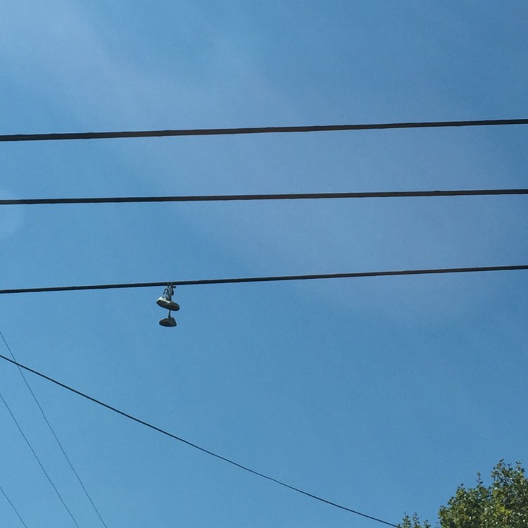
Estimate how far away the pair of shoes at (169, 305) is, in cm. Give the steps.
Endpoints: (156, 300), (179, 308)
Physical span ≈ 37.5 cm
Span in the image = √((179 − 156)² + (308 − 300)²) = 24 px
Focal length ≈ 720 px
Depth = focal length × physical span / span in the image = 720 × 37.5 / 24 = 1125.0 cm
